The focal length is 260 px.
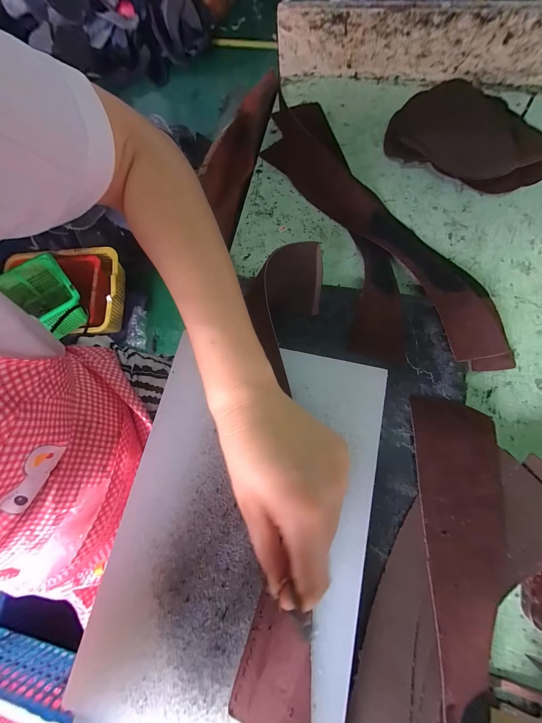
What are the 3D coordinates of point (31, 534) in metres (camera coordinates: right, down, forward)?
(-0.256, 0.185, 0.279)

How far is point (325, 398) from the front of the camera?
23.2 cm

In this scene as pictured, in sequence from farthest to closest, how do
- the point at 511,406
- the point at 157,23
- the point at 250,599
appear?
the point at 157,23 → the point at 511,406 → the point at 250,599

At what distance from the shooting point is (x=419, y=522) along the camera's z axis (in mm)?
222

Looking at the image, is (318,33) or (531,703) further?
(318,33)

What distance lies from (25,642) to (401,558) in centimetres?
67.7

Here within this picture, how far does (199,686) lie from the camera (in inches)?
7.35

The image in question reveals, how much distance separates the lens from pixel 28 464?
226 mm

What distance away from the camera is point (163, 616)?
19.9cm

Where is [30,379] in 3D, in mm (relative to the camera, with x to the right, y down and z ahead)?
(-201, 15, 219)

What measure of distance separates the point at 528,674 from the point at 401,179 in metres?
0.519

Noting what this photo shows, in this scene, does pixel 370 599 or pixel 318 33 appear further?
pixel 318 33

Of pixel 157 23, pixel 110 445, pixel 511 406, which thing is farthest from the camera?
pixel 157 23

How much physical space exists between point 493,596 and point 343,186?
437mm

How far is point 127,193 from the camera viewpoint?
7.23 inches

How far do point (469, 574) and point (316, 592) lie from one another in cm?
15.3

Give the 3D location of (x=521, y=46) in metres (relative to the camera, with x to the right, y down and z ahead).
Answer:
(0.329, -0.414, 0.341)

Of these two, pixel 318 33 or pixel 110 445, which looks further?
pixel 318 33

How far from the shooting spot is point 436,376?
25.7cm

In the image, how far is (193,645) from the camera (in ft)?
0.633

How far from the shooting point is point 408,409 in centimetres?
25.0

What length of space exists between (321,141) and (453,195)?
0.629ft

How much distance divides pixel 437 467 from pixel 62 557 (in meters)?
0.389
